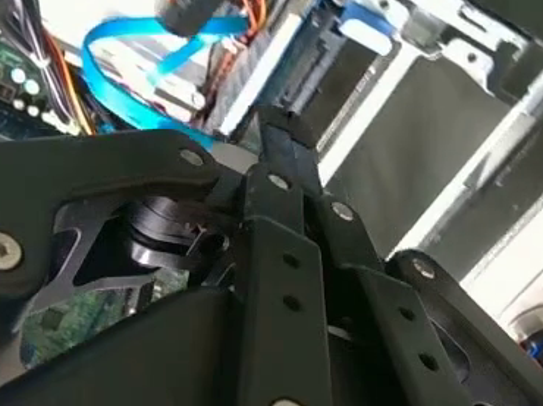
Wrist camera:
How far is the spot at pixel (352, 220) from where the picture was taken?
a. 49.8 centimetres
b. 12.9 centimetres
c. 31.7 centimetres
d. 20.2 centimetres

b

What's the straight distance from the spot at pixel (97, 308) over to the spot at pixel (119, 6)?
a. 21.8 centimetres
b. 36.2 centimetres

a

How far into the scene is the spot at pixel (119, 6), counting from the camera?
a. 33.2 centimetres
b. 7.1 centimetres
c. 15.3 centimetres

a

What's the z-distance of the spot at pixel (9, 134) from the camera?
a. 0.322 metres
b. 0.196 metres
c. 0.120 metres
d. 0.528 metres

a

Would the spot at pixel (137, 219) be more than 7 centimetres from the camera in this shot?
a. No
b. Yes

b

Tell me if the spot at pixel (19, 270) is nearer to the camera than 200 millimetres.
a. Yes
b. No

a

